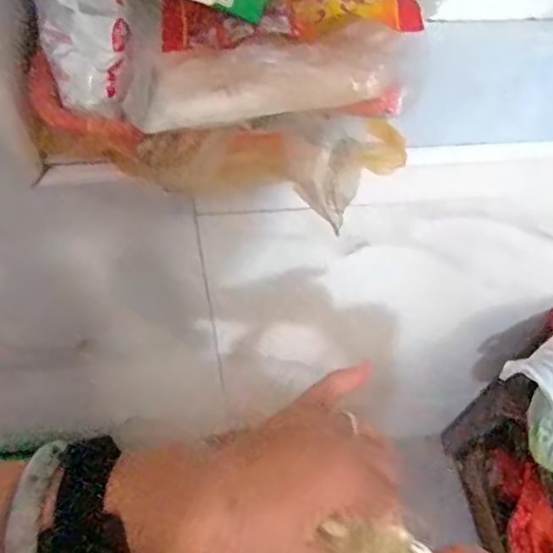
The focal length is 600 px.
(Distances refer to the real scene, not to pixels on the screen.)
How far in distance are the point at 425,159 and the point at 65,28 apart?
0.27 meters

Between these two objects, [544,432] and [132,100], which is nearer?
[132,100]

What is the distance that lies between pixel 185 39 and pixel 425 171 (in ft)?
0.71

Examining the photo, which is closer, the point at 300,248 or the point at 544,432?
the point at 300,248

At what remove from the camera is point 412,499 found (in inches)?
46.50

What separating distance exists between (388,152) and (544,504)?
0.71 metres

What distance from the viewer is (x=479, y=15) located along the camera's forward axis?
0.52m

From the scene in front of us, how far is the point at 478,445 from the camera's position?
1.13 meters

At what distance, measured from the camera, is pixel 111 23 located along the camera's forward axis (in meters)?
0.36

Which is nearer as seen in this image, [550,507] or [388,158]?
[388,158]

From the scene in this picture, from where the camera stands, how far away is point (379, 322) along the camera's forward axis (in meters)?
0.74

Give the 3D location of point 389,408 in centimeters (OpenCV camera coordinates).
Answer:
(20.2, 23.2, 105.2)

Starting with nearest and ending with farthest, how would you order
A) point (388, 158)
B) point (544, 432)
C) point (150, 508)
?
1. point (150, 508)
2. point (388, 158)
3. point (544, 432)

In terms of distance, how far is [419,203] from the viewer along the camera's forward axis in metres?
0.51

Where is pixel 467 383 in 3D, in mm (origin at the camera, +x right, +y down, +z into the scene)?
(336, 188, 1034)

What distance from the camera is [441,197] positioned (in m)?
0.51

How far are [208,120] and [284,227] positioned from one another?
18.4 centimetres

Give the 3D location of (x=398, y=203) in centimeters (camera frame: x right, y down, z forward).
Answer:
(10.5, -6.3, 50.9)

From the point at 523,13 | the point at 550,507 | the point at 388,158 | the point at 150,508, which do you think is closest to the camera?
the point at 150,508

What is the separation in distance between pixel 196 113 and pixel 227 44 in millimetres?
45

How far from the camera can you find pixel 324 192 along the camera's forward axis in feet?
1.17

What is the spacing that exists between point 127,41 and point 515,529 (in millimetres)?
903

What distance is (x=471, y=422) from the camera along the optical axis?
114.3cm
